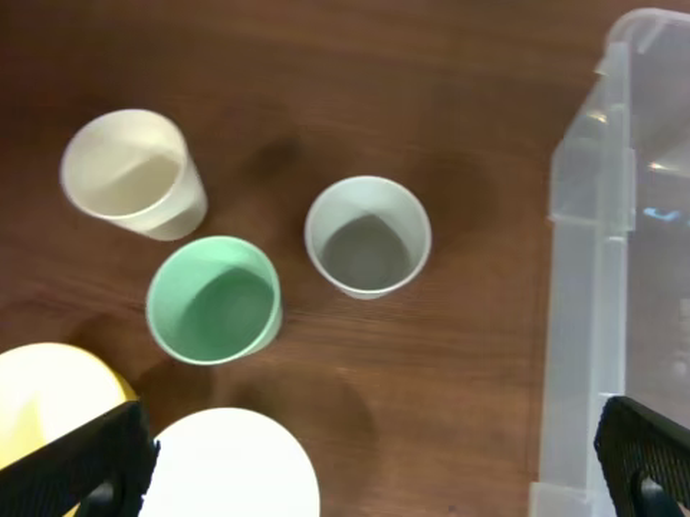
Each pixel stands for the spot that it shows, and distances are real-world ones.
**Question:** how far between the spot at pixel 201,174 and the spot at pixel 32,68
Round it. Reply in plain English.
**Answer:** Somewhere around 7 inches.

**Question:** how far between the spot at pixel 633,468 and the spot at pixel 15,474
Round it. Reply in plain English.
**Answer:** Somewhere around 4 inches.

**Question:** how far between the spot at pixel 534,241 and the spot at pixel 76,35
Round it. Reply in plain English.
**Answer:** Somewhere around 18 inches.

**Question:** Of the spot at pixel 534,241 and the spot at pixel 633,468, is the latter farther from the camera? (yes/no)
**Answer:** no

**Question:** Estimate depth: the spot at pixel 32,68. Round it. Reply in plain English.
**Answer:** The camera is 17 inches from the spot at pixel 32,68.

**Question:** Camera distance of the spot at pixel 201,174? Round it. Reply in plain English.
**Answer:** 16 inches from the camera.

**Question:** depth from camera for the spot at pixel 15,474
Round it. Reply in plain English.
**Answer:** It's about 3 inches away.

